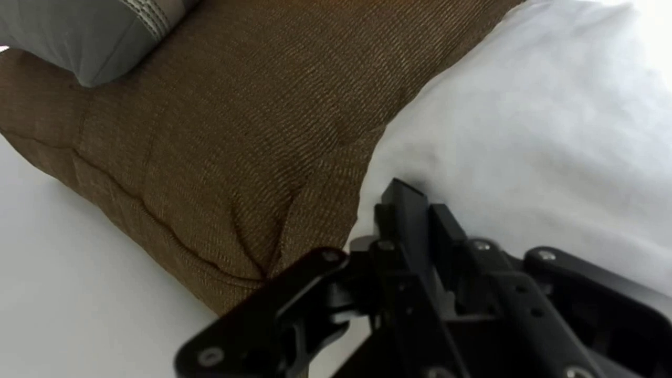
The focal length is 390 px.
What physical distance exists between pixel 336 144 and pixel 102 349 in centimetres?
43.3

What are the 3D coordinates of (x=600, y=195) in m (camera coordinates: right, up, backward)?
(0.096, -0.002, -0.141)

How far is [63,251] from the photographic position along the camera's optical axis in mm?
598

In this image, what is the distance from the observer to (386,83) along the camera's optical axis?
12.91 inches

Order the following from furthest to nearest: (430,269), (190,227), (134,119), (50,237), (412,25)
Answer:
(50,237), (134,119), (412,25), (190,227), (430,269)

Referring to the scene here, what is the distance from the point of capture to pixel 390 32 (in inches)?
13.23

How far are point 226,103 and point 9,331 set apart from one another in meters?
0.50

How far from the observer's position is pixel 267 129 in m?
0.29

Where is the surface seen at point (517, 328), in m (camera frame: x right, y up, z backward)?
(0.039, -0.030, -0.084)

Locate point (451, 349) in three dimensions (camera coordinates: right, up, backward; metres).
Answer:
(0.022, -0.031, -0.075)

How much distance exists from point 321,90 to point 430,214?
0.18m

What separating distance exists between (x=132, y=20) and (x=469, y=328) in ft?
1.27

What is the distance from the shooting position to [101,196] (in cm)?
45.1

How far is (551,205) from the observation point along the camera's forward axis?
0.15 metres

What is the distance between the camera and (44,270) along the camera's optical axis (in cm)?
58.3

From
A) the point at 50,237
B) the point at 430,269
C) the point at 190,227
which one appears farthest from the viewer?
the point at 50,237

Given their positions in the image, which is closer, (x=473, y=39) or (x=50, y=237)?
(x=473, y=39)

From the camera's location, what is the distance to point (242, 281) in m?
0.31

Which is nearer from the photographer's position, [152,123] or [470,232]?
[470,232]

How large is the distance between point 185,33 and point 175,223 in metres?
0.19

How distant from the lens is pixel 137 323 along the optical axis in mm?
511

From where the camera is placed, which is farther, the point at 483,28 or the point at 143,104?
the point at 143,104

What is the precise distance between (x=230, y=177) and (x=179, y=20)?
0.22 m
